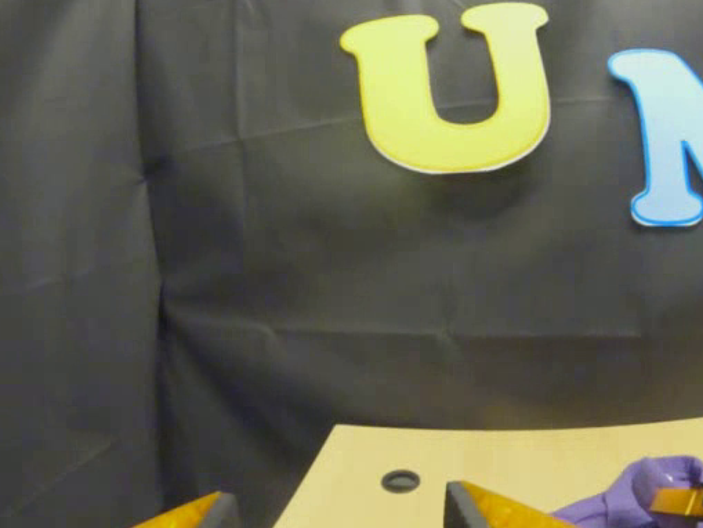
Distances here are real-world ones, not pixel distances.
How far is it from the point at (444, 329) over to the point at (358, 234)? roughly 24.0 centimeters
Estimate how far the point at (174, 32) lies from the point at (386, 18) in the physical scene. roughly 50.6 centimeters
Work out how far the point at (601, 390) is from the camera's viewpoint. roughly 65.9 centimeters
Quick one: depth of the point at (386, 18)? roughly 69.4 centimeters
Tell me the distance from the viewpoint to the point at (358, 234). roughly 77.2 centimeters
